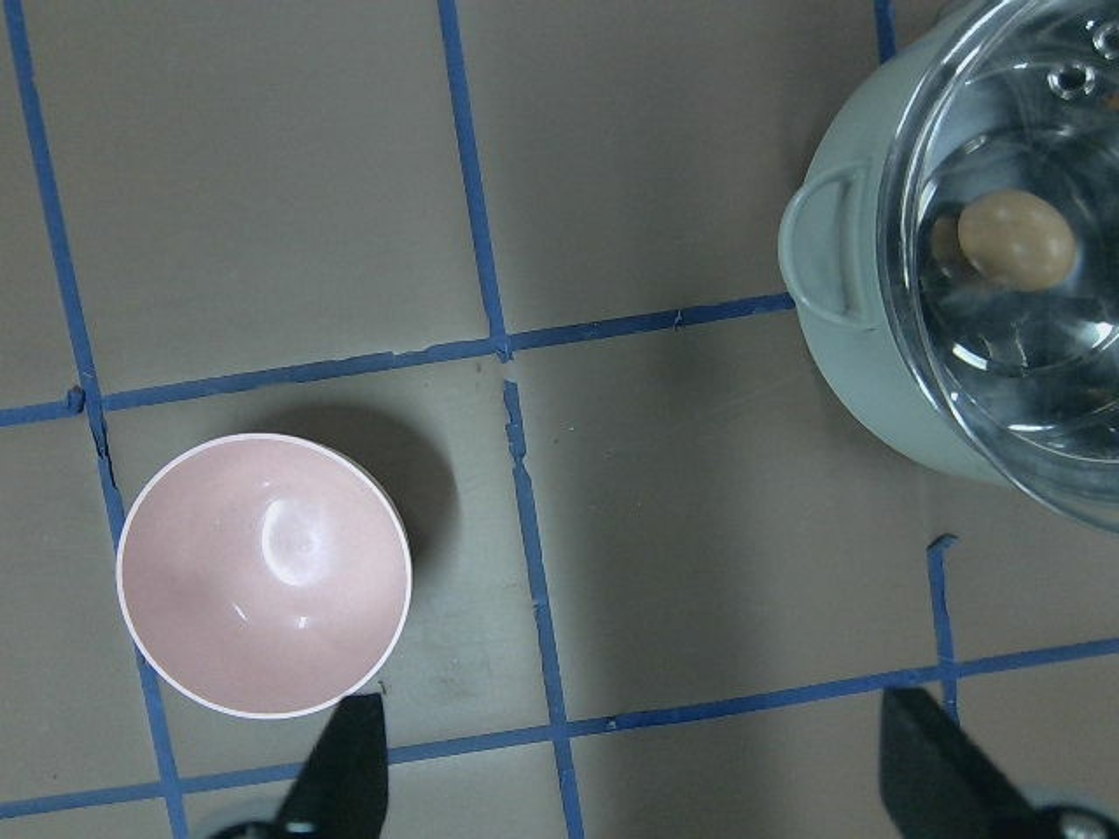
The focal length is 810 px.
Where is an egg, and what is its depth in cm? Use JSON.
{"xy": [1020, 243], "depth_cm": 39.1}
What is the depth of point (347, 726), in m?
0.132
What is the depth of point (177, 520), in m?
0.439
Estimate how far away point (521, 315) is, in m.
0.470
